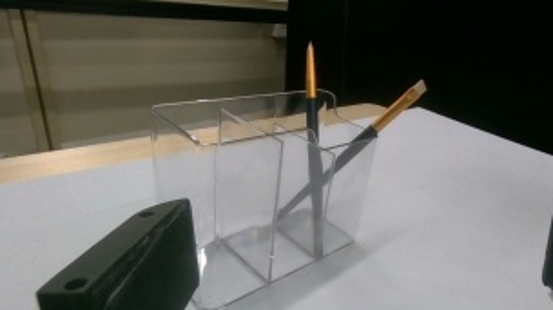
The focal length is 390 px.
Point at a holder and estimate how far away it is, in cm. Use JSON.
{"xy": [271, 178], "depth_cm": 20.0}
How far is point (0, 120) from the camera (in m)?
1.174
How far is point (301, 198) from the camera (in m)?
0.226
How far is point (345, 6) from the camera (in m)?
1.338
